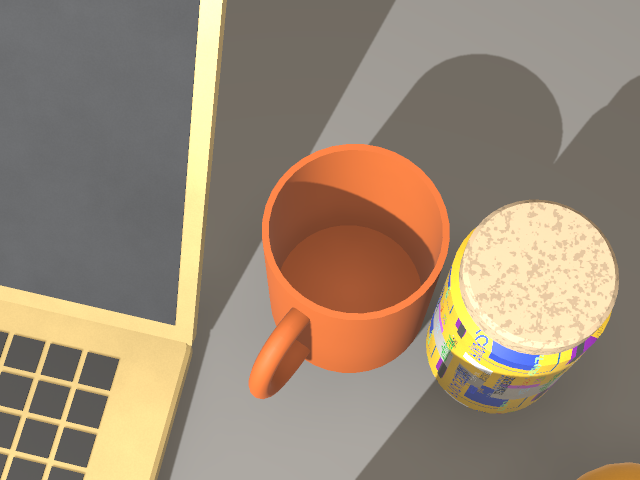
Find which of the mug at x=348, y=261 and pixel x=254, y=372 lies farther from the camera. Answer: mug at x=348, y=261
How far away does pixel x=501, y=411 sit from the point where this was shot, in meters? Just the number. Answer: 0.531
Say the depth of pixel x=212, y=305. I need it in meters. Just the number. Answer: 0.560
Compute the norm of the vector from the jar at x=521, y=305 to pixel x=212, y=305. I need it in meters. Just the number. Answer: 0.189
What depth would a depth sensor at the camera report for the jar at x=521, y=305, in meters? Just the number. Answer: 0.427
